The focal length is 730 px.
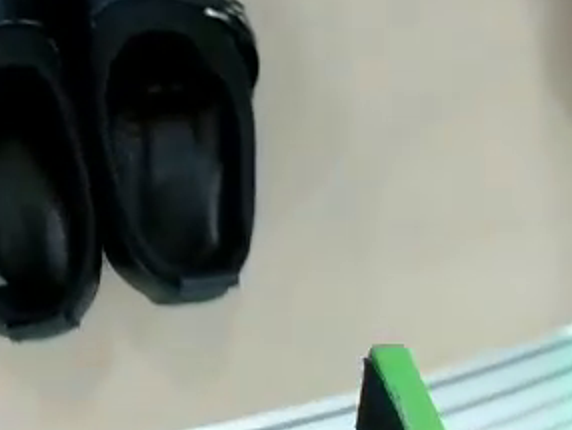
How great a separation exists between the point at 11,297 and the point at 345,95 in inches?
8.53

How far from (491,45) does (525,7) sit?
0.04 metres

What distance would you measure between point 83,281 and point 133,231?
2.8cm

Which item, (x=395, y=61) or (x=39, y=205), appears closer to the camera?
(x=39, y=205)

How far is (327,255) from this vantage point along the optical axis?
0.41 metres

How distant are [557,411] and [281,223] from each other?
0.43 metres

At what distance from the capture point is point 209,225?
0.29 m

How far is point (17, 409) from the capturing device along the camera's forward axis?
35.7 cm

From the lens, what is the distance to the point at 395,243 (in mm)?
421

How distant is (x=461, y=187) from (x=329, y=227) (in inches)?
3.55

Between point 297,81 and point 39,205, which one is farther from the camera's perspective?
point 297,81

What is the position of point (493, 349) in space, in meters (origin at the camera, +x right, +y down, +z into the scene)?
(0.136, 0.087, 0.458)

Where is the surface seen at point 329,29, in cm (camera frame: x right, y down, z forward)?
(2.5, -10.2, 39.1)

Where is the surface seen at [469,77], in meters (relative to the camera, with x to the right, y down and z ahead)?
(0.113, -0.081, 0.427)

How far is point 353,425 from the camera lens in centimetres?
59.9

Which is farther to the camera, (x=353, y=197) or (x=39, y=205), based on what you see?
(x=353, y=197)

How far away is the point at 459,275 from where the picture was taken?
44.0 cm

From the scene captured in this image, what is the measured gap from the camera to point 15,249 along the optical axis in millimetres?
270

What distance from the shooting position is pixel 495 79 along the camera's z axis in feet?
1.42

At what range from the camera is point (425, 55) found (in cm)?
41.4

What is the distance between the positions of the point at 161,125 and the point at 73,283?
7.3 centimetres
